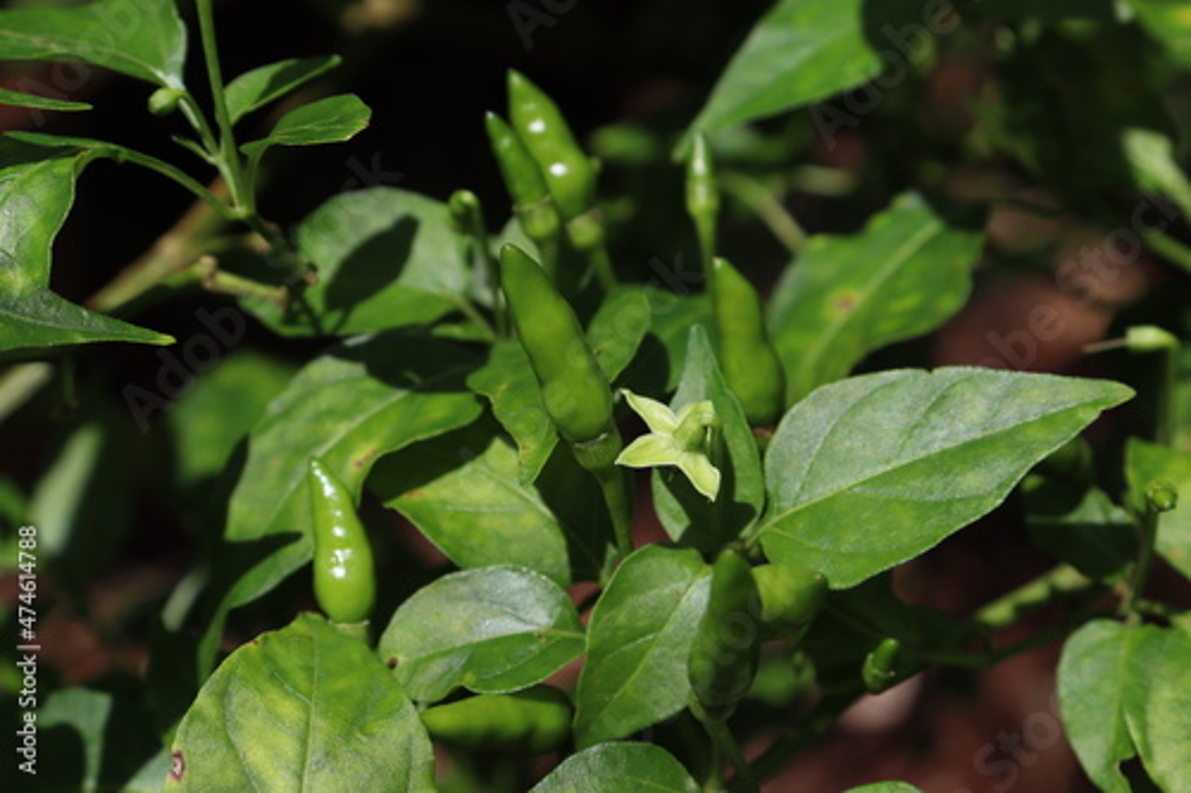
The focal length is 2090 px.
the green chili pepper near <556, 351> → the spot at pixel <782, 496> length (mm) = 38
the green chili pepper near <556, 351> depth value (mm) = 262
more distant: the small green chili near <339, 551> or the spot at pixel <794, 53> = spot at pixel <794, 53>
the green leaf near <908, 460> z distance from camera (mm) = 268
